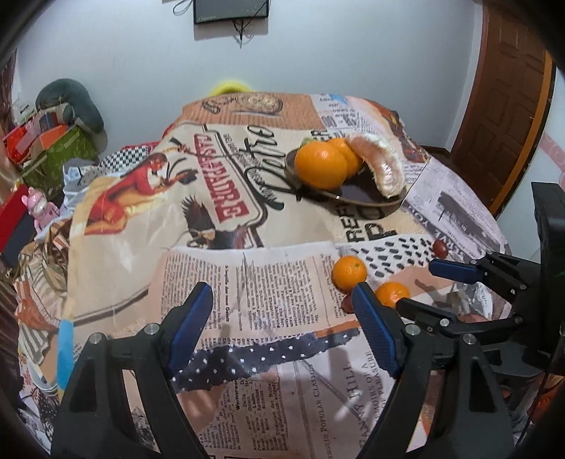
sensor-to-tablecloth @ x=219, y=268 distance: 0.210 metres
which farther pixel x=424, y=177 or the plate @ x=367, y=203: Pixel x=424, y=177
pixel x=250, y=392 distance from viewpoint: 0.130 metres
